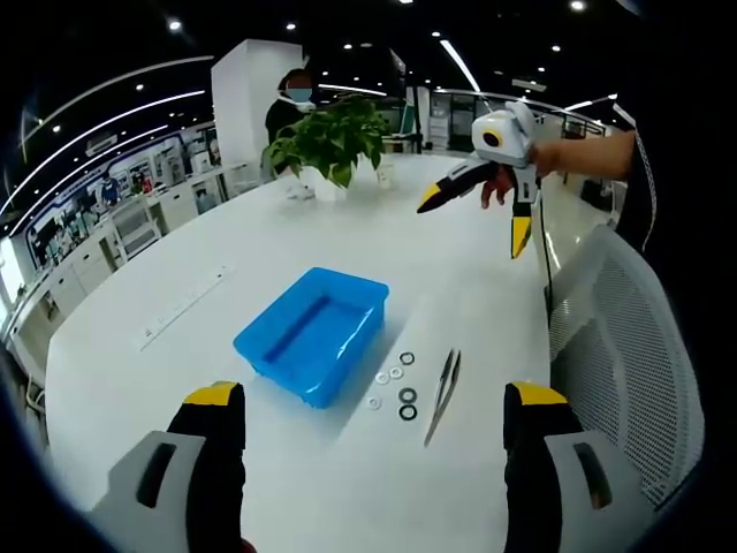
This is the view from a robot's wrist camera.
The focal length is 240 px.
Estimate how far the washers near <408, 395> lies from the container near <312, 332> in the physical scene. Tell me briefly. About 14.9 cm, straight-line.
Which is at a greater distance from the camera, the container near <312, 332> or the spot at pixel <245, 106>? Tell me briefly. Farther: the spot at pixel <245, 106>
Can you tell me which is farther away, the spot at pixel <234, 264> or the washers near <408, 395>? Tell me briefly. Looks like the spot at pixel <234, 264>.
